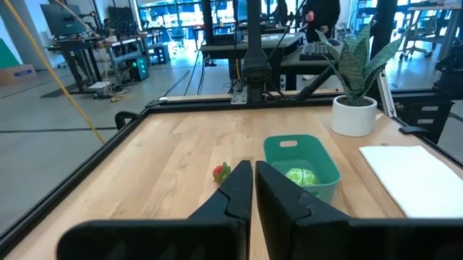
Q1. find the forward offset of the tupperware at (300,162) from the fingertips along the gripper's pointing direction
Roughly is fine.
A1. Around 32 cm.

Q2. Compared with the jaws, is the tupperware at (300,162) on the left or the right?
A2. Right.

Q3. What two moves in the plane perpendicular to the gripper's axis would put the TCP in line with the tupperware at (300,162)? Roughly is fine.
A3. Right 12 cm, down 16 cm.

